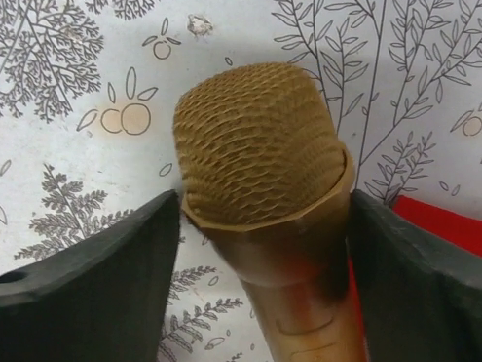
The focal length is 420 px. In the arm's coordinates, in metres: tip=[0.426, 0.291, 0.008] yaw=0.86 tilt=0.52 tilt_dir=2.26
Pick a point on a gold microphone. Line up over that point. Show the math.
Gold microphone: at (267, 168)
Spot straight below the gripper: (261, 198)
Error right in the image ≈ -0.002 m
Error up in the image ≈ 0.029 m
Image right, in the arm's axes = (cos(yaw), sin(yaw)) = (cos(0.86), sin(0.86)) = (0.652, 0.758)
Image up, in the arm's axes = (-sin(yaw), cos(yaw)) = (-0.758, 0.652)
Move = error right * image right + error up * image up = -0.002 * (0.652, 0.758) + 0.029 * (-0.758, 0.652) = (-0.023, 0.017) m
New position = tip + move = (0.426, 0.291) + (-0.023, 0.017) = (0.403, 0.308) m
Length of the move = sqrt((-0.023)^2 + 0.017^2) = 0.029 m
Lined up before moving (within 0.02 m)? 0.029 >= 0.02, so no
